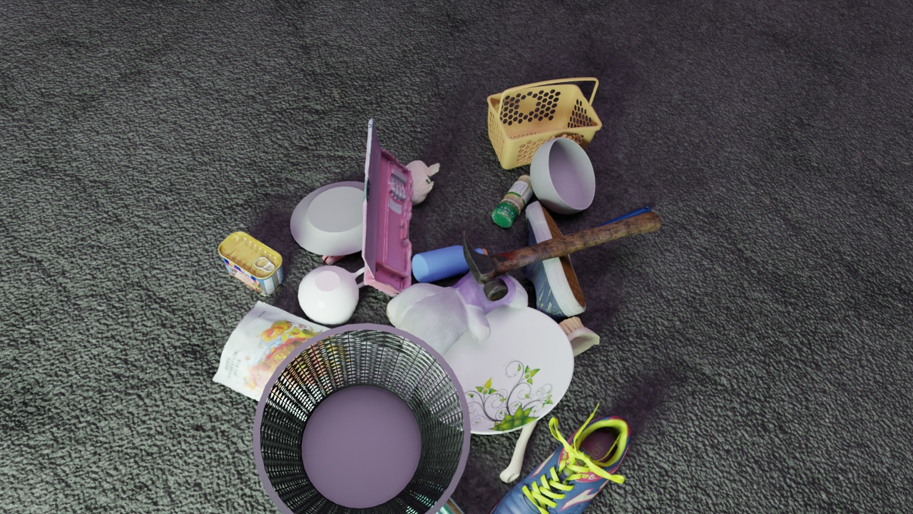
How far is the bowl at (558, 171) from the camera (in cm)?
115.2
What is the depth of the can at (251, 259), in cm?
101.6
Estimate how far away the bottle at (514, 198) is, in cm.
115.1
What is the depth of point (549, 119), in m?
1.123
